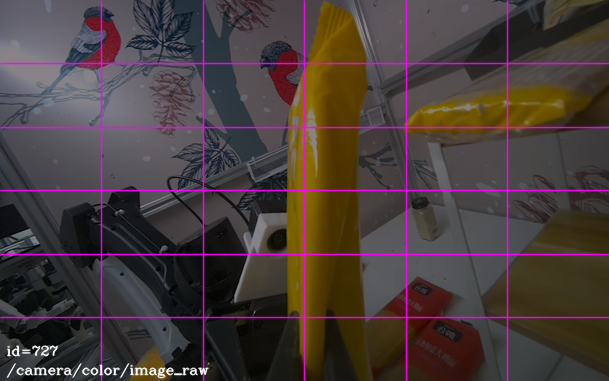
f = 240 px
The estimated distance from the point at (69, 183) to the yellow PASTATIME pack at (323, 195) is 81.0 centimeters.
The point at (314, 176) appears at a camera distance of 7.6 centimeters.
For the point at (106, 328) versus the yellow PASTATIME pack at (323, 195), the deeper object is the point at (106, 328).
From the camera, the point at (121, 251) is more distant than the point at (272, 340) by 14.2 centimeters.
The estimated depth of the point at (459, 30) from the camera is 56.6 centimeters.
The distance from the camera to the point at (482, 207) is 69.8 centimeters.
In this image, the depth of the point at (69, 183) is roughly 62.5 centimeters.
